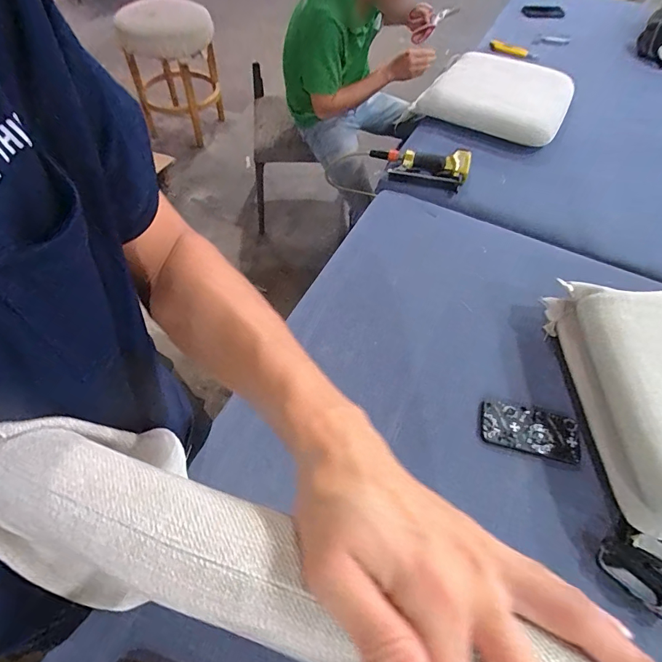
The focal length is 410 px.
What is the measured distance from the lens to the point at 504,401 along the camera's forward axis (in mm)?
726

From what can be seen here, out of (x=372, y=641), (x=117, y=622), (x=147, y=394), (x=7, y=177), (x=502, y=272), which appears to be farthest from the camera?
(x=502, y=272)

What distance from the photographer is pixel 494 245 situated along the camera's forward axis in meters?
0.943

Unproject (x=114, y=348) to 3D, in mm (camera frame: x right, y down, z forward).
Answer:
(-162, 13, 309)

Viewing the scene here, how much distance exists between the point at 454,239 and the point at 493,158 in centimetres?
33.1

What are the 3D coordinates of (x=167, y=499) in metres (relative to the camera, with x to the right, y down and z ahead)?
(-0.085, 0.088, 0.215)

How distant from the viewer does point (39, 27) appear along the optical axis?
0.671 ft

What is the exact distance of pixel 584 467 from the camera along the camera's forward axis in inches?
26.35

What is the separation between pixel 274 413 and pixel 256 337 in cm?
5.7

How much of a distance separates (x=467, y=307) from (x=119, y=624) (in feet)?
2.539

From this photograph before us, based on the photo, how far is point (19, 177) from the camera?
0.202m

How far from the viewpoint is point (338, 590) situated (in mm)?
165

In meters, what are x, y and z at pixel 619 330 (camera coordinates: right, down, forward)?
(0.467, -0.001, 0.667)

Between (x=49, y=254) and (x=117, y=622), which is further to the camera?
(x=117, y=622)

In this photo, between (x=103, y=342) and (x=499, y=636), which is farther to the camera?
(x=103, y=342)

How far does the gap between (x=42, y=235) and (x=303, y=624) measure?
22.4 cm

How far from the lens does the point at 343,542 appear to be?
0.567 ft

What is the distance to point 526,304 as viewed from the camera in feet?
2.760

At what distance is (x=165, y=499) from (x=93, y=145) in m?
0.207

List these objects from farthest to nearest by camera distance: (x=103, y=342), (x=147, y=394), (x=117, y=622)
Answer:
(x=117, y=622) > (x=147, y=394) > (x=103, y=342)

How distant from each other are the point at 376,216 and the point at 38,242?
86.3 centimetres

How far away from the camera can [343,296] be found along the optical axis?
889 millimetres

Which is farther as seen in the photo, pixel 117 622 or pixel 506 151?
pixel 506 151
